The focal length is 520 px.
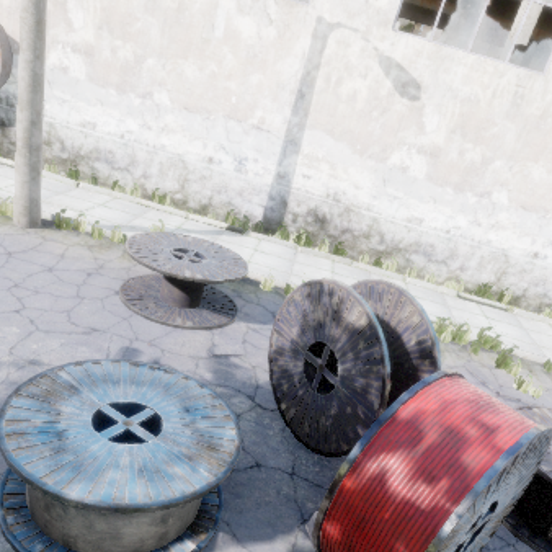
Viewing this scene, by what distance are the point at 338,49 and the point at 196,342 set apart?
8.64 metres

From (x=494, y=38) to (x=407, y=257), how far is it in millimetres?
20232

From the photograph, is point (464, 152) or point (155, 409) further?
point (464, 152)

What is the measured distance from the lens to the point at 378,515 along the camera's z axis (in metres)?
3.59

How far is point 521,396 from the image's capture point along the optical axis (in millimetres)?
9256

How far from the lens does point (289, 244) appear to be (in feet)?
46.5

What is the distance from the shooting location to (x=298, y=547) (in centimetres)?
474

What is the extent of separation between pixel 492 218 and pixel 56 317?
11.1 metres

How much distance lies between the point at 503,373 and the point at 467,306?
3740mm

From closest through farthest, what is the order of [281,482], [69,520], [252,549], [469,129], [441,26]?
[69,520] < [252,549] < [281,482] < [469,129] < [441,26]

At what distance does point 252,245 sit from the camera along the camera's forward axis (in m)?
13.5

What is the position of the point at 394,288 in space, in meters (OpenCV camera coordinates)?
(1.41, 0.19, 6.28)

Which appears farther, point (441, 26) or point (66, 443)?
point (441, 26)

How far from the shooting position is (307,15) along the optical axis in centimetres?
1323

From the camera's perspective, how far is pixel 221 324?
8.77 m

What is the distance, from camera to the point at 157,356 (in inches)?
291

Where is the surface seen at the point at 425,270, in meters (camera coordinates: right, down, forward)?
(4.14, -0.06, 14.65)

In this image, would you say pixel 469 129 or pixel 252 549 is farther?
pixel 469 129

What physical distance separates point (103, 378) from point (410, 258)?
435 inches

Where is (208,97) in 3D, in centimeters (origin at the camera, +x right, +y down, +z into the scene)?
(-170, -436, 1402)

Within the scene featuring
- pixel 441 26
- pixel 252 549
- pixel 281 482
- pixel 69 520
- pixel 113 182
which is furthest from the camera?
pixel 441 26

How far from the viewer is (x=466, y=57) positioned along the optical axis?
1308 centimetres

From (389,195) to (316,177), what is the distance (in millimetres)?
1981
